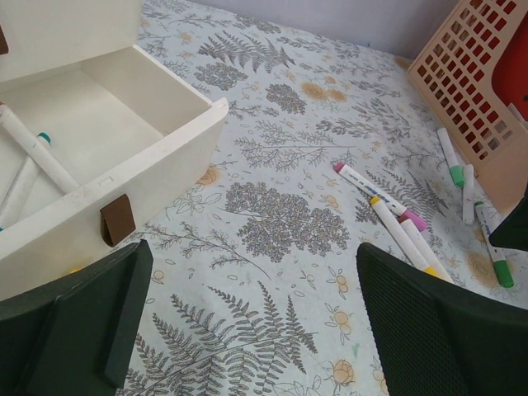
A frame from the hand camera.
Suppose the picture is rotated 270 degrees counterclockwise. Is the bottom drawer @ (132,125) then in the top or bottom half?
Top
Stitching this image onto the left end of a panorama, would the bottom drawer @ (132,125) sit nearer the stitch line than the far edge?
No
